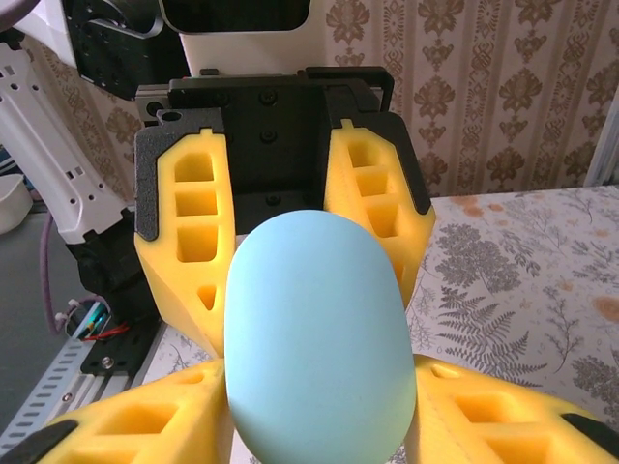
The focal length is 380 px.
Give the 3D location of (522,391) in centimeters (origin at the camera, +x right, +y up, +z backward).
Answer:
(4.0, -3.0, -7.0)

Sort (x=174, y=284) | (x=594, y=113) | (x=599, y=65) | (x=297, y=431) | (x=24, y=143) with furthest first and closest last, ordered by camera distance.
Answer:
(x=594, y=113)
(x=599, y=65)
(x=24, y=143)
(x=174, y=284)
(x=297, y=431)

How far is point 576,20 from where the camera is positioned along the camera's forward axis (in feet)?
1.870

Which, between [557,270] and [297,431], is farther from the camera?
[557,270]

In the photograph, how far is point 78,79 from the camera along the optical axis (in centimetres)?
64.7

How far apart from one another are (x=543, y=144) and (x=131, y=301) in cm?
72.6

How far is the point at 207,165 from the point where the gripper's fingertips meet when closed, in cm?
6.6

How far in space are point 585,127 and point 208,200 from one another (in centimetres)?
78.0

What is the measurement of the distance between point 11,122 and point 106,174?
16.91 inches

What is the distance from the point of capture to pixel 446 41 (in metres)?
0.596

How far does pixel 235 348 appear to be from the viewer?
0.077 m

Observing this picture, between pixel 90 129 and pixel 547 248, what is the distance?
0.798m

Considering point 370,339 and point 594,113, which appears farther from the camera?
point 594,113

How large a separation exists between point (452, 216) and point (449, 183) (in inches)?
5.54

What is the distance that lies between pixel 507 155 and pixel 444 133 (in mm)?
130

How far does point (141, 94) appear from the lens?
5.05 inches

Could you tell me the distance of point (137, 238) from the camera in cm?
9.5

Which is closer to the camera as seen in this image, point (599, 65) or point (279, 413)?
point (279, 413)

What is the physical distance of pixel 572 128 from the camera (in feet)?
2.184

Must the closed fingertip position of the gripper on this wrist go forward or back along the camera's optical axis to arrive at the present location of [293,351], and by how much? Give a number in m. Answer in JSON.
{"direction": "back", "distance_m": 0.017}

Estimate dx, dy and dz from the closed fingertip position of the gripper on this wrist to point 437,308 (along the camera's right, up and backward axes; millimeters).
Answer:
(154, -60, -374)

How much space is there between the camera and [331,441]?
0.071 meters

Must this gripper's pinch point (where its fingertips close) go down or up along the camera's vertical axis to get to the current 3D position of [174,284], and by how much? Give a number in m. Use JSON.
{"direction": "up", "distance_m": 0.023}

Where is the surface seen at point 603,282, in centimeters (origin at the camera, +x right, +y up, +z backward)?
(36.7, -6.5, -47.2)

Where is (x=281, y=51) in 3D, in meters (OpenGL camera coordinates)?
(-0.011, 0.064, -0.133)

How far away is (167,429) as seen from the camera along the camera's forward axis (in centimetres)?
6.1

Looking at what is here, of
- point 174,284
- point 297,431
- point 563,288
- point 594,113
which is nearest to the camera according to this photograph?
point 297,431
